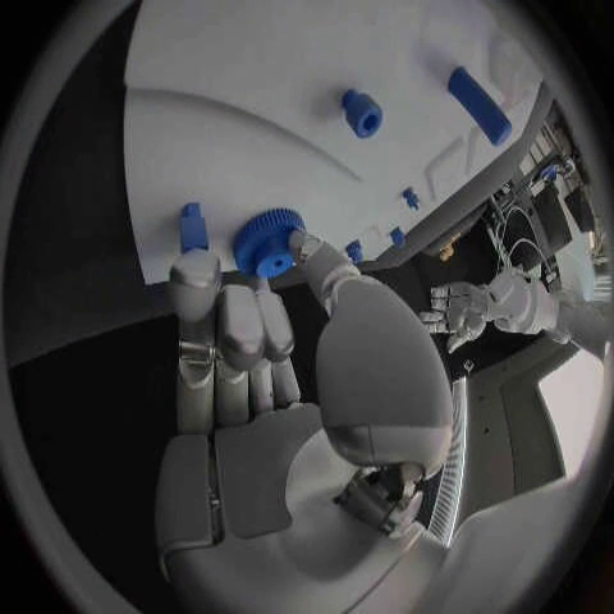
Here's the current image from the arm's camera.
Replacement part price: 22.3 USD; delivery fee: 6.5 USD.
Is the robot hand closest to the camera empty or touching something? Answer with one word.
Touching
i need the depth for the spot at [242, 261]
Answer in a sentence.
Relative to the camera, the spot at [242, 261] sits at a depth of 12.4 centimeters.
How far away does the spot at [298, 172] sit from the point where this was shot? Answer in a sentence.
The spot at [298, 172] lies at roughly 9.4 centimeters from the camera.
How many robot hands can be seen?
Two hands
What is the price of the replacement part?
The replacement part costs 22.3 USD.
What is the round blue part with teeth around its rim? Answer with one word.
Gear
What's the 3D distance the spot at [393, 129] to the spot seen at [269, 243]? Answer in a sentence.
A string stretched from the spot at [393, 129] to the spot seen at [269, 243] would measure 10.5 centimeters.
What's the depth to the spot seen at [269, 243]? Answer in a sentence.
Seen from the camera, the spot seen at [269, 243] lies at a depth of 11.7 centimeters.
